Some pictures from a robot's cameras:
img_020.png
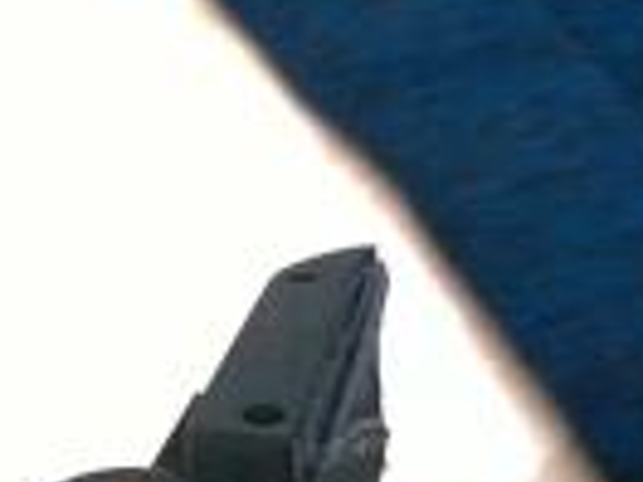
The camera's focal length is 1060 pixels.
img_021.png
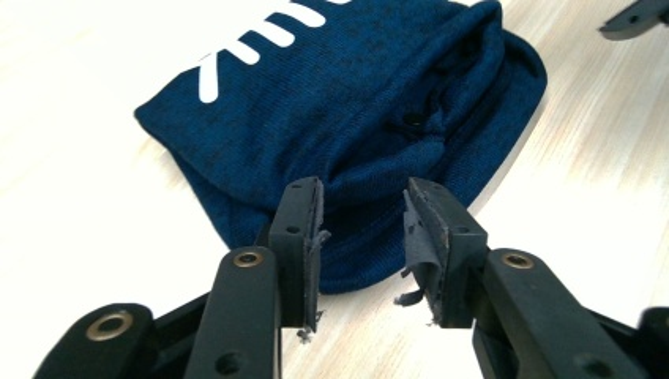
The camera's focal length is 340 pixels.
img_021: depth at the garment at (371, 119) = 16.9 centimetres
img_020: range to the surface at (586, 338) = 13.6 centimetres
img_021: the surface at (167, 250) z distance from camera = 19.0 centimetres
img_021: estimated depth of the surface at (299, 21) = 19.0 centimetres
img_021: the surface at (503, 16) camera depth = 26.6 centimetres
